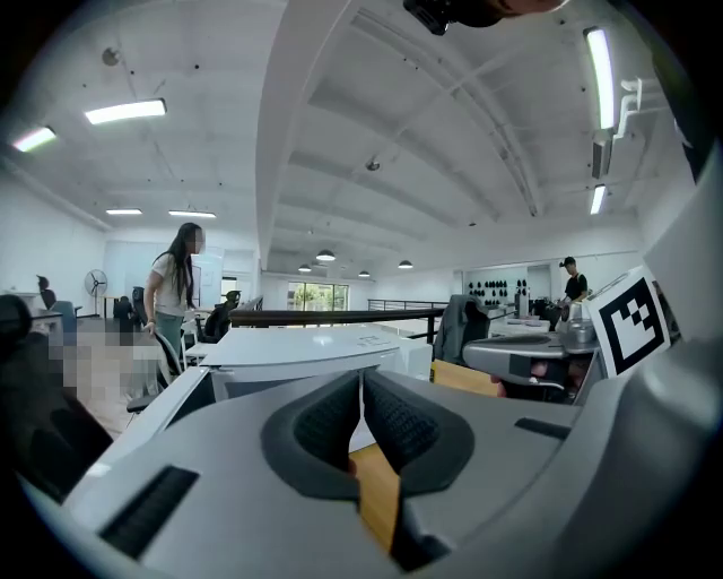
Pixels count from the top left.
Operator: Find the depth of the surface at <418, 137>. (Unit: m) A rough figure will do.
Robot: ~2.43 m.
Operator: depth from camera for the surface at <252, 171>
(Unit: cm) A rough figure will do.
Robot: ~315 cm.
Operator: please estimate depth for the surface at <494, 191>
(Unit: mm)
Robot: ~3655 mm.
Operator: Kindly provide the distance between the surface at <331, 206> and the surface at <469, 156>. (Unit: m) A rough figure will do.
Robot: ~4.10 m.
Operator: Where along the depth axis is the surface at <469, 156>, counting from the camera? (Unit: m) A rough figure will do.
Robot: ~2.67 m.
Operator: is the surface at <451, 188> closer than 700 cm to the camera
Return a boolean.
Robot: True
